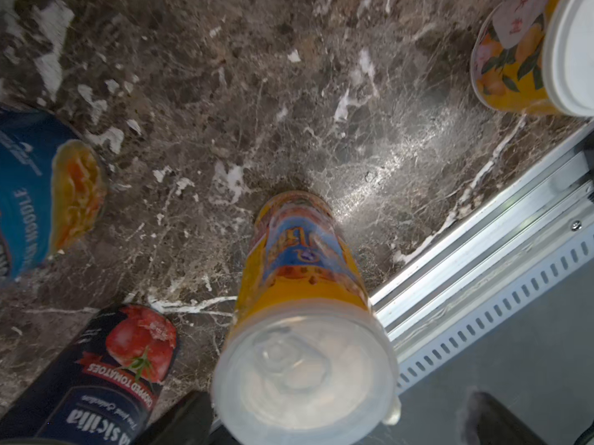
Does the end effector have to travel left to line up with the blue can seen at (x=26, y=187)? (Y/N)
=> Y
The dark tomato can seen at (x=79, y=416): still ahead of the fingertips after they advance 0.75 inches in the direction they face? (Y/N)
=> Y
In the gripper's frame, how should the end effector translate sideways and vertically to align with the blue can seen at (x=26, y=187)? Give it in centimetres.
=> To center the blue can seen at (x=26, y=187) on the tool axis, the gripper moves 14.4 centimetres left and 5.3 centimetres up.
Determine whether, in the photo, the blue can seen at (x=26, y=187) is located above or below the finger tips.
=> In the photo, the blue can seen at (x=26, y=187) is above the finger tips.
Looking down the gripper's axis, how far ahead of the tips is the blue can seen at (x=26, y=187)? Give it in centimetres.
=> Around 6.5 centimetres forward.
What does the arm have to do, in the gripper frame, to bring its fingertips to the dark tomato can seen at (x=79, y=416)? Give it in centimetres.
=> Shift 14.4 centimetres left, 6.0 centimetres down and 3.7 centimetres forward.
